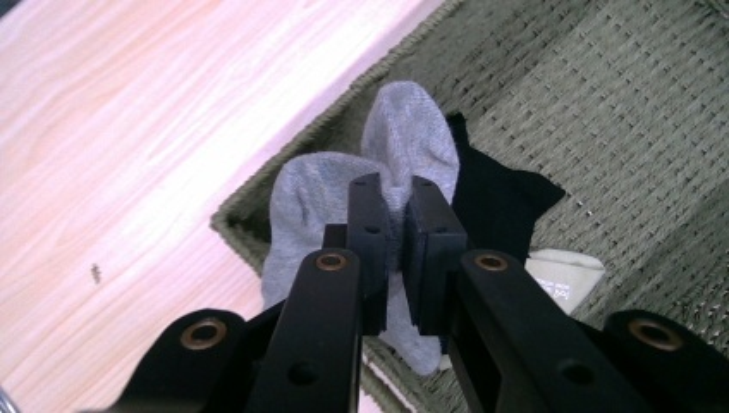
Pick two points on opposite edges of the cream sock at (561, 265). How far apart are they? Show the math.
Real size ≈ 4.1 cm
Endpoints: (546, 250), (588, 292)
Apparent size = √((588 − 546)² + (292 − 250)²) = 59 px
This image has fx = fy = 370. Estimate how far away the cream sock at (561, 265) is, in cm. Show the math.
Distance from the camera = focal length × real size ÷ apparent size = 370 × 4.1 ÷ 59 = 25.7 cm
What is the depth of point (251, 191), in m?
0.182
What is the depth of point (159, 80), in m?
0.309
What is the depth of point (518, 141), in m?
0.294
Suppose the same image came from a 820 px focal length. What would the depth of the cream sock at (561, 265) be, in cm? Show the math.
Distance from the camera = focal length × real size ÷ apparent size = 820 × 4.1 ÷ 59 = 57.0 cm
